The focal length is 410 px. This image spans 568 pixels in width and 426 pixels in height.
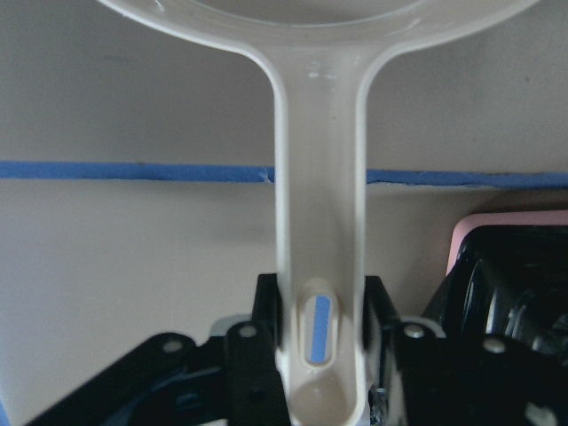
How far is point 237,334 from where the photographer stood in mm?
109

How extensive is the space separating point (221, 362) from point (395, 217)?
15.3cm

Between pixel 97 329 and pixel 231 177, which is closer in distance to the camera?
pixel 231 177

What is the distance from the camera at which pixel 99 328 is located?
9.60 inches

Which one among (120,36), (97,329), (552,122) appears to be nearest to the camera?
(120,36)

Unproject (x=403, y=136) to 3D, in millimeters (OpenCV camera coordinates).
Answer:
(60, -40, 215)

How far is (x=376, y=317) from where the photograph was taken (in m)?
0.125

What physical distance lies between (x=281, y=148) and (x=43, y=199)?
5.61 inches

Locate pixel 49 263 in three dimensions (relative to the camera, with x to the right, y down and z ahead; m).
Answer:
(-0.132, 0.028, 0.227)

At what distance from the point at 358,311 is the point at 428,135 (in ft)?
0.375

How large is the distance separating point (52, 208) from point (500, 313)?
0.226 meters

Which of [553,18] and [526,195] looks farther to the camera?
[526,195]

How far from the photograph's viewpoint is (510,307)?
0.175 m

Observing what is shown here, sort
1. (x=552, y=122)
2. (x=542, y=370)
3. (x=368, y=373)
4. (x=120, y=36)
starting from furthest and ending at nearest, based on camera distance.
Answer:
(x=552, y=122)
(x=120, y=36)
(x=368, y=373)
(x=542, y=370)

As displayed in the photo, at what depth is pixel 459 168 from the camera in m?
0.223

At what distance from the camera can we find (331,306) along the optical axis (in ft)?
0.490

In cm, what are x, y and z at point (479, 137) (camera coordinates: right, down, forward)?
(10.2, -4.0, 21.8)

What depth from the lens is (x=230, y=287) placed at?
0.239 meters

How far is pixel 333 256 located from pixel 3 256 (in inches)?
7.35

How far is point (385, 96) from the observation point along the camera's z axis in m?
0.207

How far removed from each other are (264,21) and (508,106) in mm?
136

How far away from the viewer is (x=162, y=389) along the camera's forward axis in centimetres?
9.5

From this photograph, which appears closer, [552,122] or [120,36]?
[120,36]
